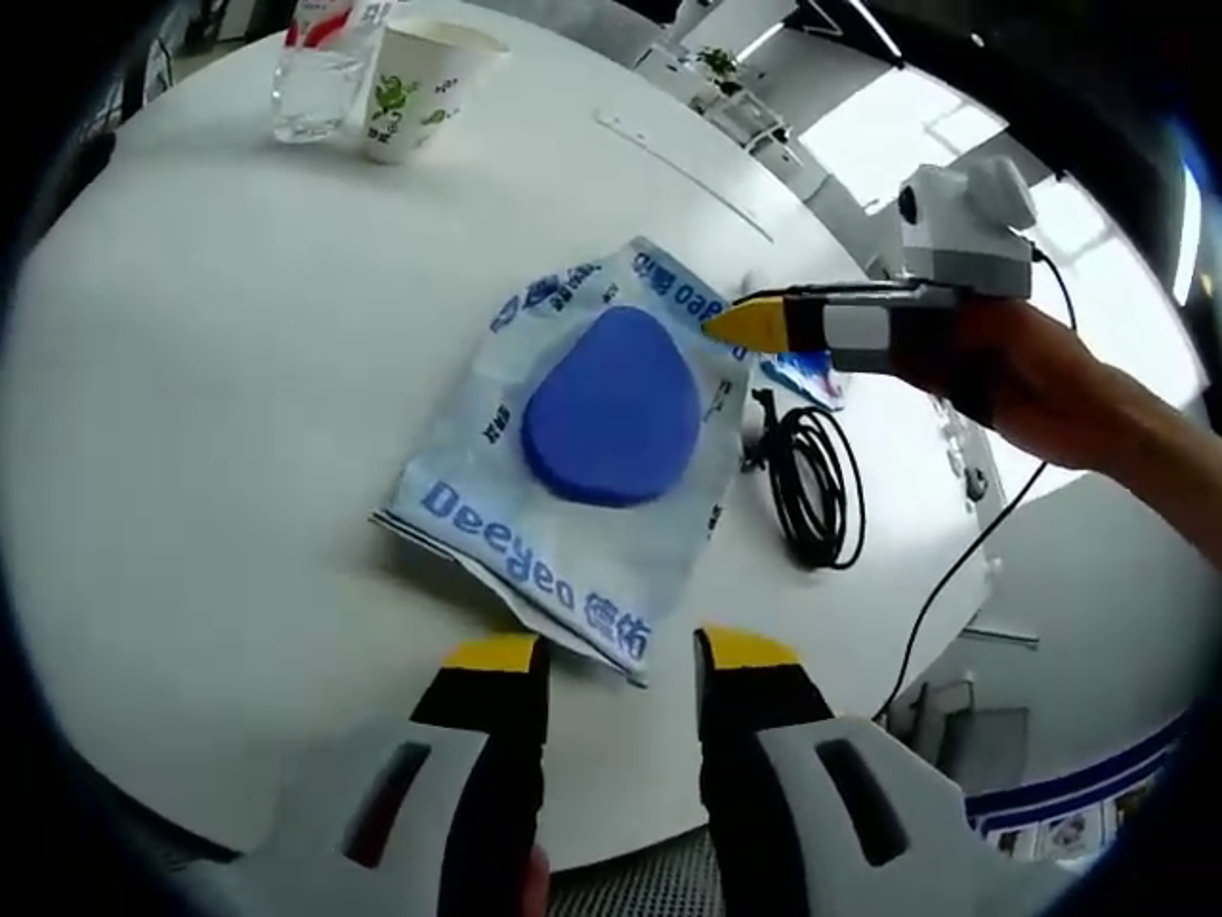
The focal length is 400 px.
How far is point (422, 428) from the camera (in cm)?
12.3
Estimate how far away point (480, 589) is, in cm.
11.5
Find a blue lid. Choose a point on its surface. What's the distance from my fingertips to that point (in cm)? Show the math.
Where the fingertips would meet: pixel (615, 611), depth ≈ 12.4 cm
Blue lid: pixel (613, 415), depth ≈ 16.1 cm
Ahead = object depth - fingertip depth = 16.1 - 12.4 = 3.7 cm
Right of the fingertips ≈ -0.1 cm
Down from the fingertips ≈ -6.7 cm
Distance = sqrt(ahead^2 + right^2 + down^2) = sqrt(3.7^2 + (-0.1)^2 + (-6.7)^2) = 7.7 cm
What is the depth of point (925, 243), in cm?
13.1
